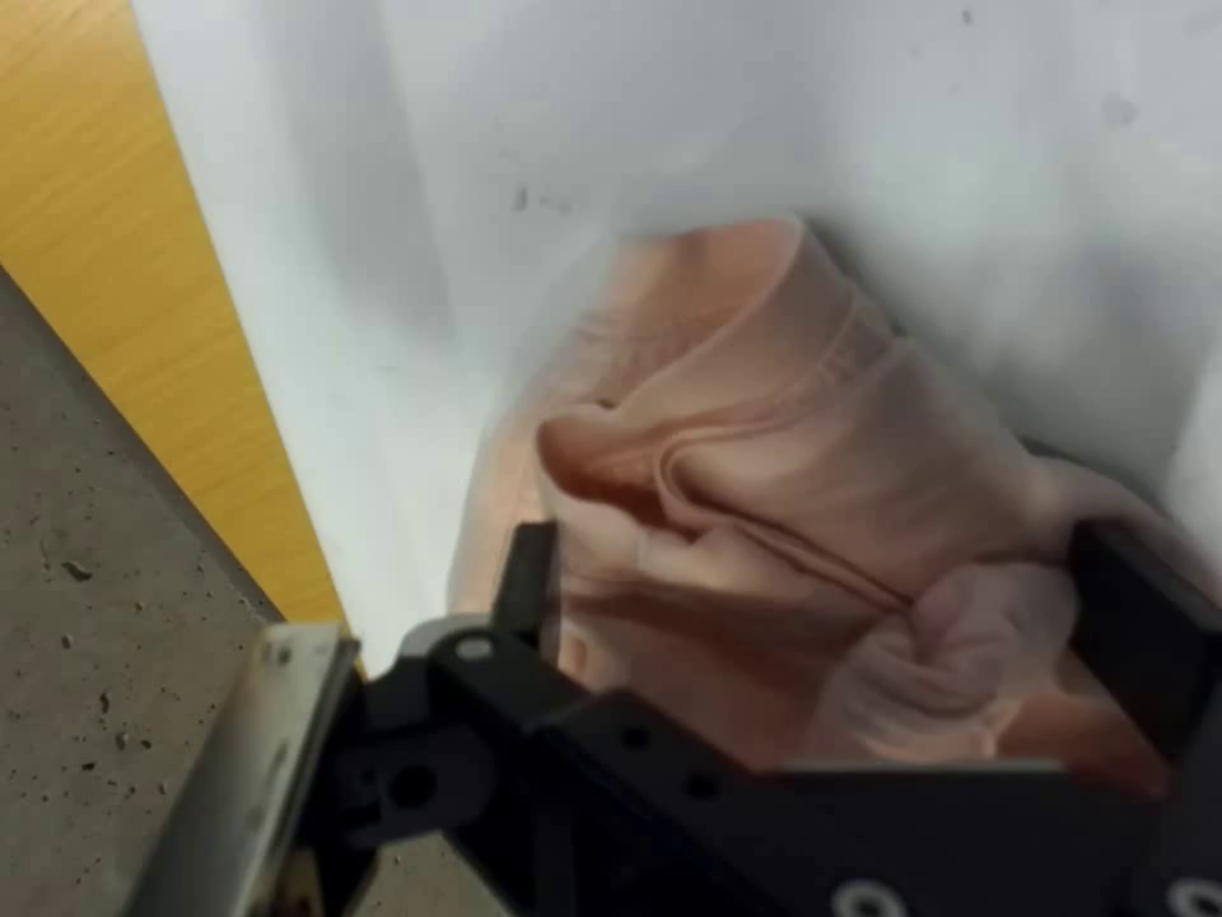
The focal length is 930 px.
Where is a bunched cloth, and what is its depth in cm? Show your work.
Location: (856, 471)
Edge pixels: (543, 369), (1078, 675)
Apparent size = sqrt((1078 - 543)^2 + (675 - 369)^2) = 616 px
Physical size: about 10.3 cm
Depth = focal length * physical size / apparent size = 930 * 10.3 / 616 = 15.6 cm
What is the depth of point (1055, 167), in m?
0.145
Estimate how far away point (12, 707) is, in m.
0.315
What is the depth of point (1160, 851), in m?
0.074
